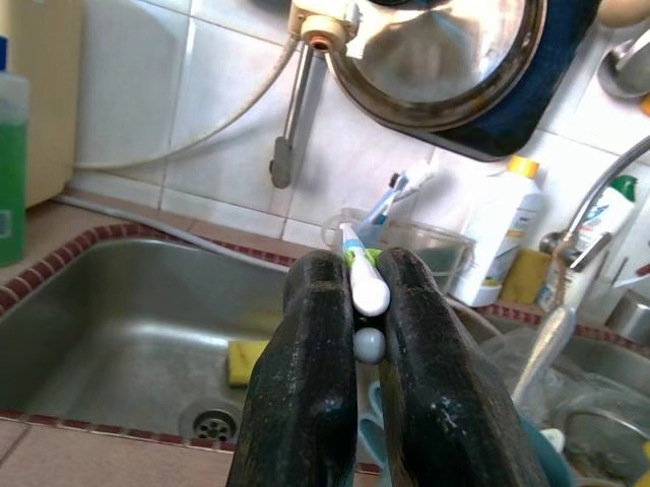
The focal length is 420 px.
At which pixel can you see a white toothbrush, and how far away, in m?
(364, 280), 0.083 m

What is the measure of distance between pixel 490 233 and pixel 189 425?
0.466 metres

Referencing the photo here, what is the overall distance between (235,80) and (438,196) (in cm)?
34.9

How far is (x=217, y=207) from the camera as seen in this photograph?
24.35 inches

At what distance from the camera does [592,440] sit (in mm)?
613

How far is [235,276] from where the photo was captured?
0.564 m

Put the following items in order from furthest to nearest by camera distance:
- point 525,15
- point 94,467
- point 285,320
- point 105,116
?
point 105,116
point 525,15
point 94,467
point 285,320

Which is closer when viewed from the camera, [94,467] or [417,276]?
[417,276]

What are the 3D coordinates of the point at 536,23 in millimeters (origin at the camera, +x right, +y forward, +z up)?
(259, 501, 272)

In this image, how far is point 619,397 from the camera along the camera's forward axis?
641mm

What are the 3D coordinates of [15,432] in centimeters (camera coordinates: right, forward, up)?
(-18.2, 23.7, -11.1)

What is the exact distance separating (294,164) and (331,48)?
24.3 cm

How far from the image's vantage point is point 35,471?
221mm

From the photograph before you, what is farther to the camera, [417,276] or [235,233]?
[235,233]

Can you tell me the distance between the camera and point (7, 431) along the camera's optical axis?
237mm

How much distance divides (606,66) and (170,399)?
2.417 feet

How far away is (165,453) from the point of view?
0.252 meters

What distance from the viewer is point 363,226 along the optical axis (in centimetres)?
58.5
